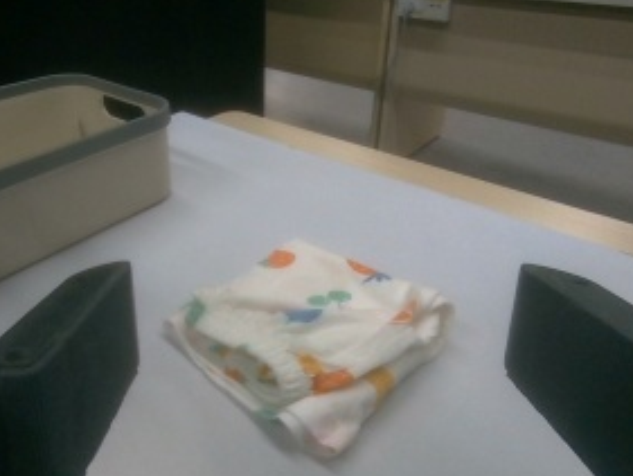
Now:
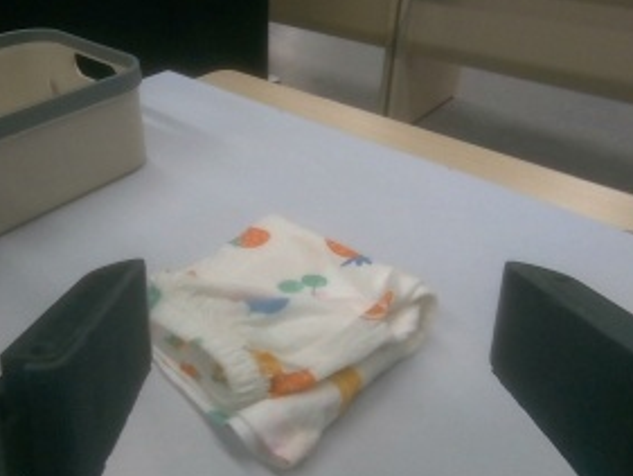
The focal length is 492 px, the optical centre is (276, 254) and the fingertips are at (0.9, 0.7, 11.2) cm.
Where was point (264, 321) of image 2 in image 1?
[302, 329]
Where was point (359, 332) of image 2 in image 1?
[389, 336]
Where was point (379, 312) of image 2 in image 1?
[406, 318]
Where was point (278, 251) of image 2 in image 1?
[304, 270]
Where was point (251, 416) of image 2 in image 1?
[298, 410]
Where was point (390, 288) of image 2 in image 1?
[413, 298]
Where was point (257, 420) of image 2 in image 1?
[304, 414]
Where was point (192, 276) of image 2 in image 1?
[230, 292]
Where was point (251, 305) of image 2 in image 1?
[288, 315]
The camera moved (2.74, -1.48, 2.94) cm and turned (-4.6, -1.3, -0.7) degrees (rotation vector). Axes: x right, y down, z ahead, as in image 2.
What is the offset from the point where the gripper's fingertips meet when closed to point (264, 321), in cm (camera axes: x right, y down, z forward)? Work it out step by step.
Match in image 1: (302, 329)
Lens distortion: small
Corrected for the turn = (302, 329) rotated by (4.6, 1.3, 0.7) degrees = (312, 289)
Disparity in x = 312 - 264 = 48 px
Pixels from centre = 312 - 276 = 36 px
Depth = (focal length · move right - pixels from centre · move ahead) / disparity = (492 · 2.74 - 36 · 2.94) / 48 = (1348.08 - 105.84) / 48 = 1242.24 / 48 = 25.9 cm
Right of the camera = (x - centre x) · depth / focal length = (264 - 276) · 25.9 / 492 = -0.6 cm
Down from the camera = (y - centre y) · depth / focal length = (321 - 254) · 25.9 / 492 = 3.5 cm
From the fingertips = (right, down, depth) - fingertips = (-0.6, 3.5, 25.9) - (0.9, 0.7, 11.2) = (-1.5, 2.8, 14.7) cm
Between the fingers? no
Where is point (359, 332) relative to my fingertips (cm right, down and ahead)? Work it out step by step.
Match in image 1: (389, 336)
Lens distortion: small
Corrected for the turn = (389, 336) rotated by (4.6, 1.3, 0.7) degrees = (399, 298)
Disparity in x = 399 - 359 = 40 px
Pixels from centre = 399 - 276 = 123 px
Depth = (focal length · move right - pixels from centre · move ahead) / disparity = (492 · 2.74 - 123 · 2.94) / 40 = (1348.08 - 361.62) / 40 = 986.46 / 40 = 24.7 cm
Right of the camera = (x - centre x) · depth / focal length = (359 - 276) · 24.7 / 492 = 4.2 cm
Down from the camera = (y - centre y) · depth / focal length = (332 - 254) · 24.7 / 492 = 3.9 cm
From the fingertips = (right, down, depth) - fingertips = (4.2, 3.9, 24.7) - (0.9, 0.7, 11.2) = (3.3, 3.2, 13.5) cm
Between the fingers? no
